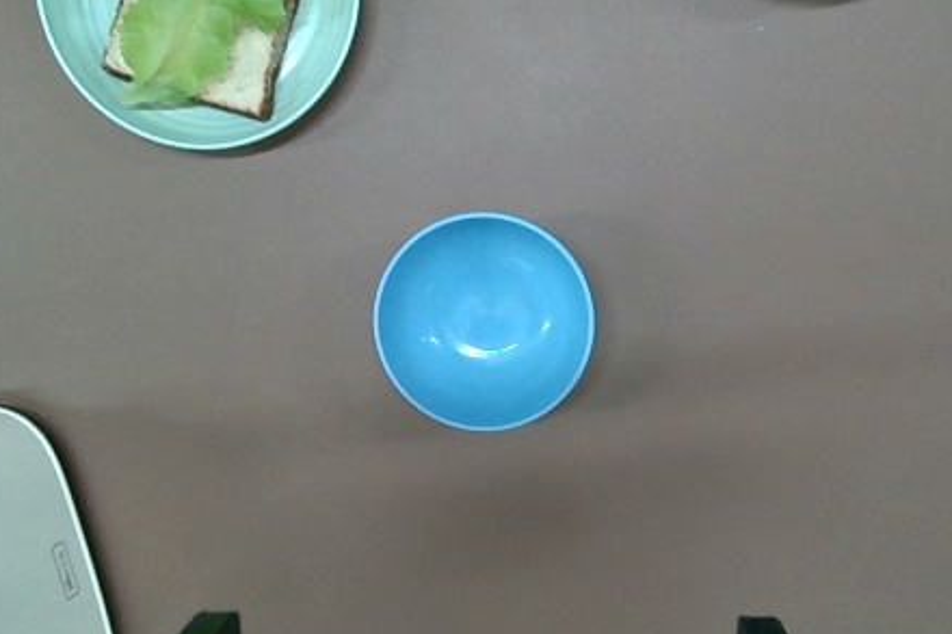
width across the blue bowl @ 483,304: 13.7 centimetres.
